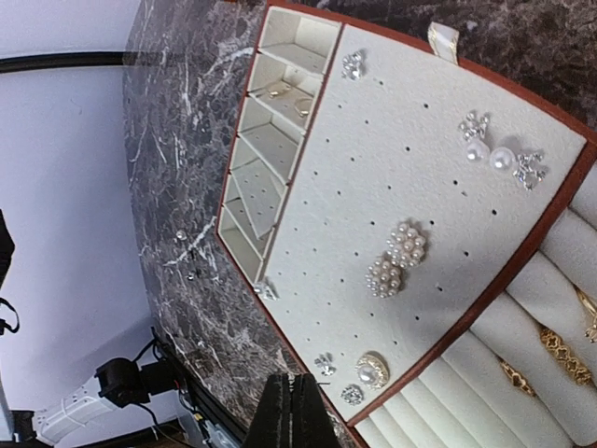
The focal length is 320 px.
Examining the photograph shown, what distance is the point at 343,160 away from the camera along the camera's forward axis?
0.113 meters

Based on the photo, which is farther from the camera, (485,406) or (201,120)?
(201,120)

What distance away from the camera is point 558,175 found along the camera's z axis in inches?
2.19

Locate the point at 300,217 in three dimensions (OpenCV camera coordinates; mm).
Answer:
(5, -3, 139)

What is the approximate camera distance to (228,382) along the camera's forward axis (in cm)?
32.3

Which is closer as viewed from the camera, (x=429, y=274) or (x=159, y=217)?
(x=429, y=274)

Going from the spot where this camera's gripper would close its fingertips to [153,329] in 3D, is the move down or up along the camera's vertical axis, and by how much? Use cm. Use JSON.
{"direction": "down", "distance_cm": 20.6}

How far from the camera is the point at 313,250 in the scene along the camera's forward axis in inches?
5.33

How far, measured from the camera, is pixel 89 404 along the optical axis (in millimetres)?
434

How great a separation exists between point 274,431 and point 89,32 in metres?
0.858

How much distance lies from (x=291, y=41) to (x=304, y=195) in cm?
8.7

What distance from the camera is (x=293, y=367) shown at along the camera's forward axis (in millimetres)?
207

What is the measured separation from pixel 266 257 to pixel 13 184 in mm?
760

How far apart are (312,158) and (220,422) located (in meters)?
0.419

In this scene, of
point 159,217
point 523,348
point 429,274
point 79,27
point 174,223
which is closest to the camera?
point 523,348

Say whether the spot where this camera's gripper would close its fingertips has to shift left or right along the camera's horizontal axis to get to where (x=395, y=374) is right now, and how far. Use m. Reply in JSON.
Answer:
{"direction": "right", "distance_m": 0.039}

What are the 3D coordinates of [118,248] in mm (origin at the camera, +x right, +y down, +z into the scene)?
(-416, 58, 698)

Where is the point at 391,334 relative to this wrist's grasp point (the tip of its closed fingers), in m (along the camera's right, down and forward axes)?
(0.036, -0.013, 0.012)

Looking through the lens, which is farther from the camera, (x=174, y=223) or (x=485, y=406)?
(x=174, y=223)

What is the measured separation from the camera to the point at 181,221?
0.360 m

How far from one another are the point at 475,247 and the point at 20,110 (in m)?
0.924

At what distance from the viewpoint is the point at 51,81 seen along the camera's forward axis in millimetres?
615

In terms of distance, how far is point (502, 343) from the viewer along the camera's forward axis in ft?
0.240

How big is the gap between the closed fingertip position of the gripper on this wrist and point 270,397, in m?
0.018

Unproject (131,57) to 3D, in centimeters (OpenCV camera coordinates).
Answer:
(-34.2, -36.0, 56.6)

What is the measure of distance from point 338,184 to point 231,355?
0.244m

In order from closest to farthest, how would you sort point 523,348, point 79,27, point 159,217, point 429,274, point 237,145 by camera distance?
1. point 523,348
2. point 429,274
3. point 237,145
4. point 159,217
5. point 79,27
